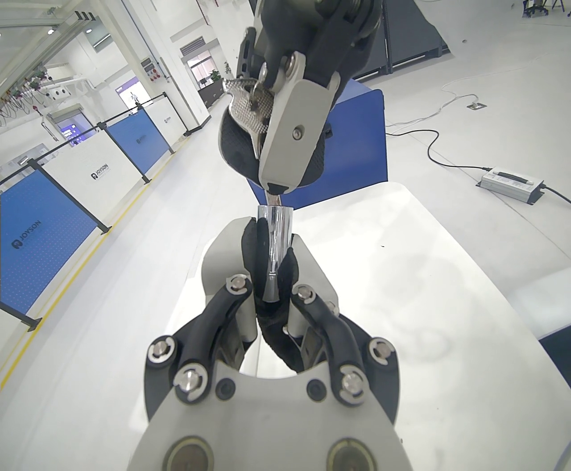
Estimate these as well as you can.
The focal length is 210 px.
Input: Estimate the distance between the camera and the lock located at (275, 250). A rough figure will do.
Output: 11 centimeters
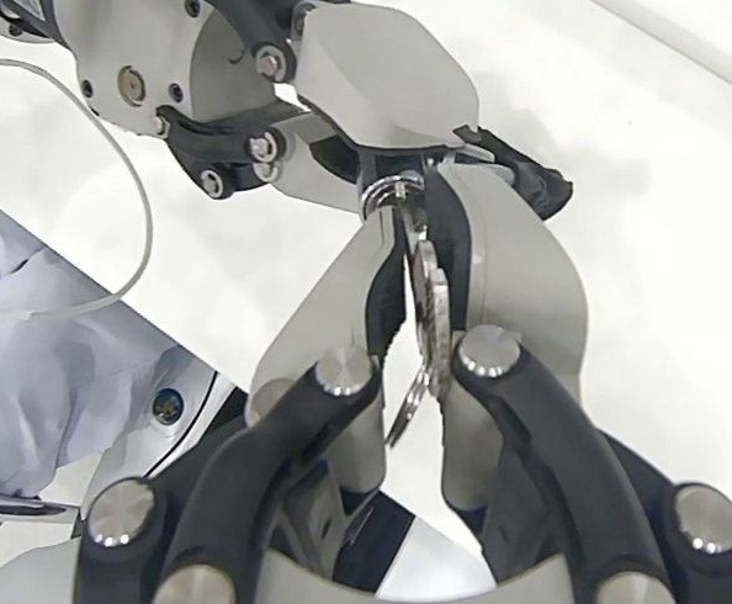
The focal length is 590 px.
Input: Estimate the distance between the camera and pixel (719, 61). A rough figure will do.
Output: 34 centimeters
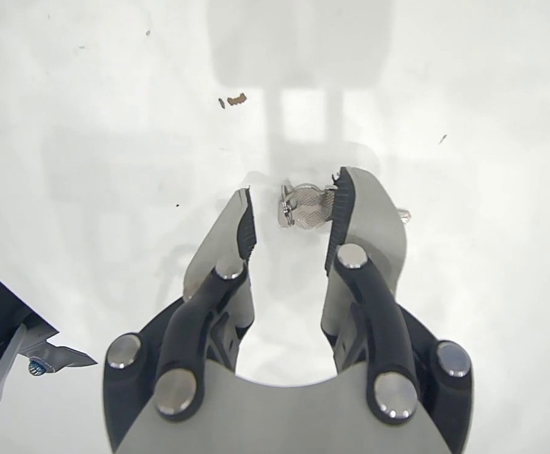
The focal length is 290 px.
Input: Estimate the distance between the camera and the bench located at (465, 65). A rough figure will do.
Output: 10 centimeters
